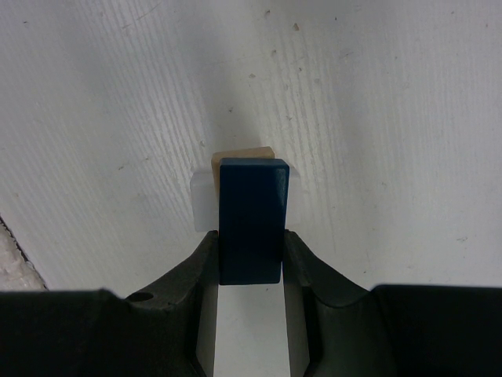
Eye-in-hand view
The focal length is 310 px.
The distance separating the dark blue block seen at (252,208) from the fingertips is 2.1 centimetres.
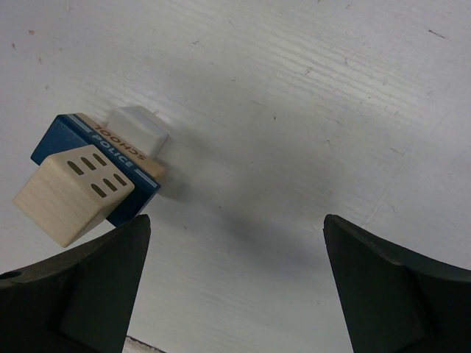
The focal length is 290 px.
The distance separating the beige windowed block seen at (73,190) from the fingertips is 7.5 centimetres.
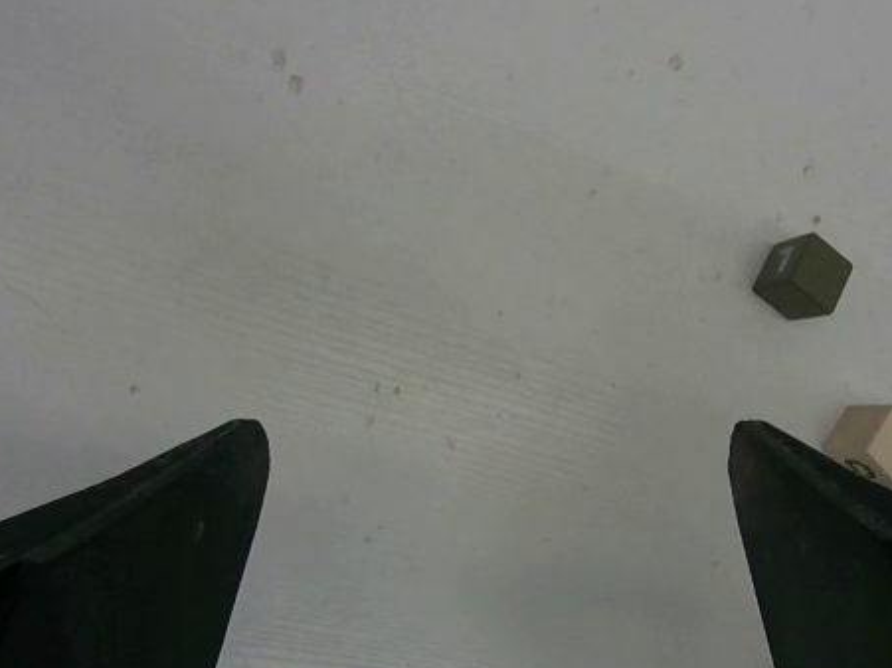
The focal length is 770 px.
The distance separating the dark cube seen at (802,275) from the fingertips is 25.7 centimetres.
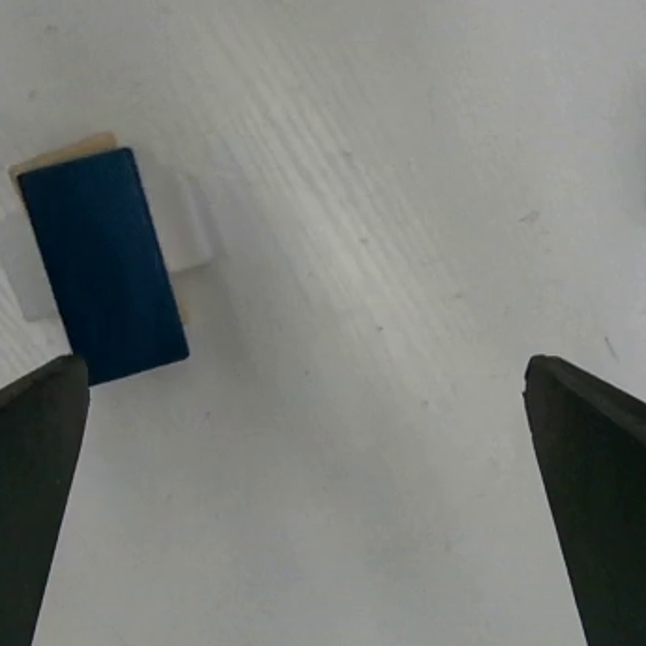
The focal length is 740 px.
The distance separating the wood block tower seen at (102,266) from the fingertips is 6.9 centimetres.
